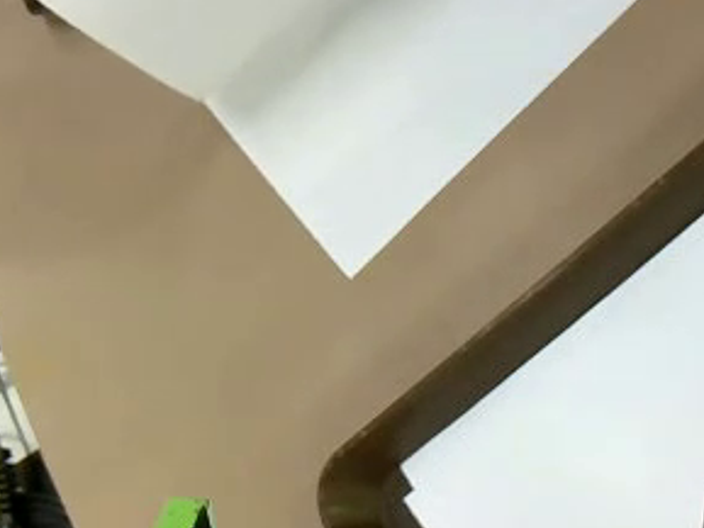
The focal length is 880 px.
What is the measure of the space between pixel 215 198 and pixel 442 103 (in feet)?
0.505

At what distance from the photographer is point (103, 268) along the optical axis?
1.878ft

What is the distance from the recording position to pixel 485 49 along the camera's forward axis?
487 millimetres

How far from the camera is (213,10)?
43.6cm

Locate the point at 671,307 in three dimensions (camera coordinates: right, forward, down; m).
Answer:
(0.151, 0.399, 0.021)

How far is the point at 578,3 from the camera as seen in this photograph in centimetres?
46.9

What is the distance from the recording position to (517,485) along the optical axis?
410 mm

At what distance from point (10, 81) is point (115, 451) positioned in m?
0.328

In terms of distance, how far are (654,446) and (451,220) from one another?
0.527ft

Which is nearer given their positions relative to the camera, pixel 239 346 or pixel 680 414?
pixel 680 414

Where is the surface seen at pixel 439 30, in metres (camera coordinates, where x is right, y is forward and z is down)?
(0.050, 0.504, -0.137)

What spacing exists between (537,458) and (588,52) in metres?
0.219

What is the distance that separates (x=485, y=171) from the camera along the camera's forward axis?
46.6cm

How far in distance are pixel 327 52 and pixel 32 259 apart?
0.259 metres

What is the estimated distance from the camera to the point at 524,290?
17.26 inches

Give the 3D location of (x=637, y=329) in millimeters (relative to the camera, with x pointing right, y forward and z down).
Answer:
(135, 403, 32)

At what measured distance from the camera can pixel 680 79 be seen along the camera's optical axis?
0.430 m

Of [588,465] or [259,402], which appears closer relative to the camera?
[588,465]

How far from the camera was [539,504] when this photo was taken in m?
0.402

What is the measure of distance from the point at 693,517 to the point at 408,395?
146 millimetres
